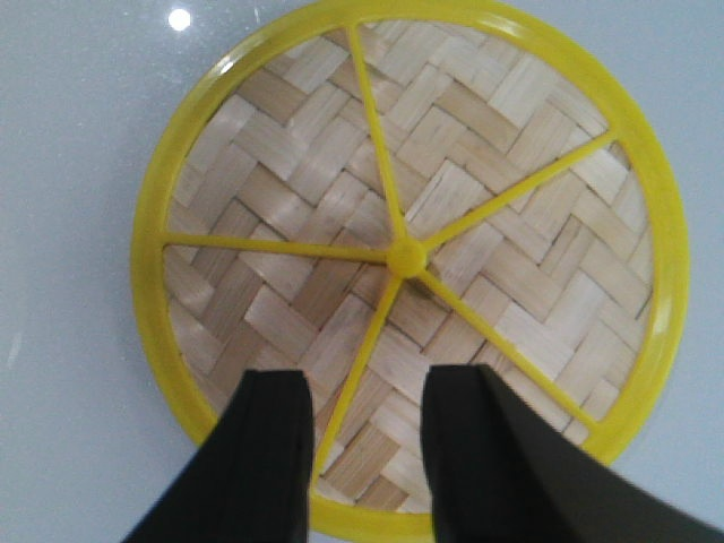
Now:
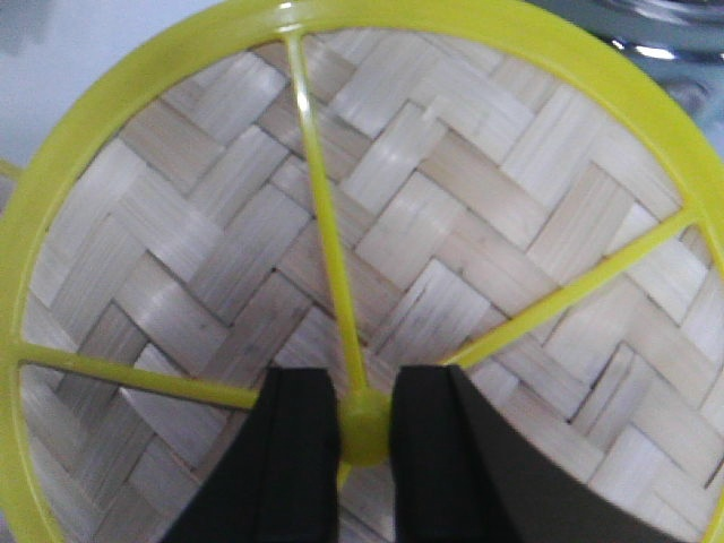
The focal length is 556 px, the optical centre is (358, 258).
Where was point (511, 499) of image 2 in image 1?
on the gripper
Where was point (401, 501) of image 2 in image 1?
on the gripper
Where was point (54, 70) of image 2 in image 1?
out of view
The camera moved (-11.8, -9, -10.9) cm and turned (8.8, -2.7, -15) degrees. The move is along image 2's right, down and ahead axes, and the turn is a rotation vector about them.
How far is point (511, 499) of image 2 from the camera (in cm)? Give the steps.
Match in image 1: it moves with the camera, so can't triangulate
Depth by eye: about 7.4 cm
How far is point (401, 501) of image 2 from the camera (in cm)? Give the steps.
Match in image 1: it moves with the camera, so can't triangulate
Depth by eye: about 9.1 cm
